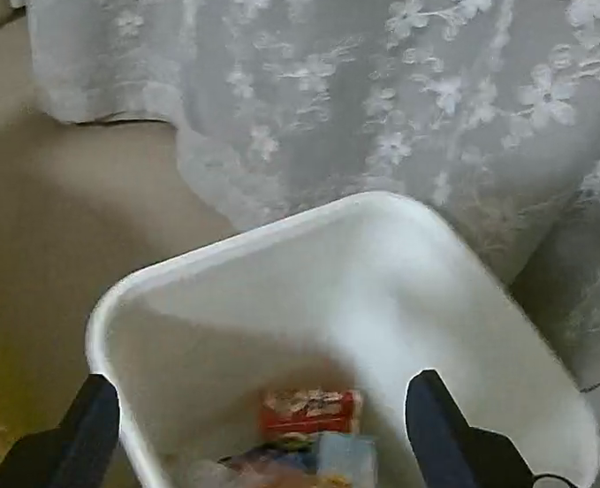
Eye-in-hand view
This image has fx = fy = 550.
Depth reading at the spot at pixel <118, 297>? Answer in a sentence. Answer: The camera depth at the spot at pixel <118, 297> is 266 mm.
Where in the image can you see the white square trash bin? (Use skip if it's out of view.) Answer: <486, 301>
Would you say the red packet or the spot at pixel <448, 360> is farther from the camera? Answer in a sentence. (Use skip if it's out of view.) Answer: Measured from the camera, the farther of the red packet and the spot at pixel <448, 360> is the red packet.
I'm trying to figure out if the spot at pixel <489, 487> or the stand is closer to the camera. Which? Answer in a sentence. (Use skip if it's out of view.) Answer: skip
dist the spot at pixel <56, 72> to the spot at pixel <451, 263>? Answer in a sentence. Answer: The Euclidean distance from the spot at pixel <56, 72> to the spot at pixel <451, 263> measures 546 mm.
